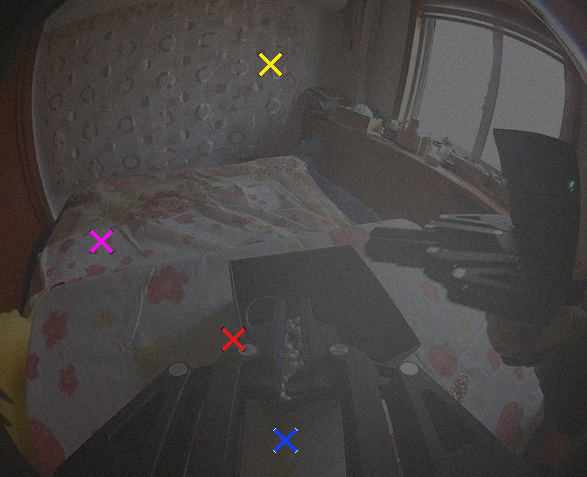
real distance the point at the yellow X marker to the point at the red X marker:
203.5 centimetres
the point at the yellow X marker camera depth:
140.8 centimetres
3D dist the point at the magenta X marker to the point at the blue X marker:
81.8 centimetres
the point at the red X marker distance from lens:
19.2 centimetres
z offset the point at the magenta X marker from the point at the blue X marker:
44.9 centimetres
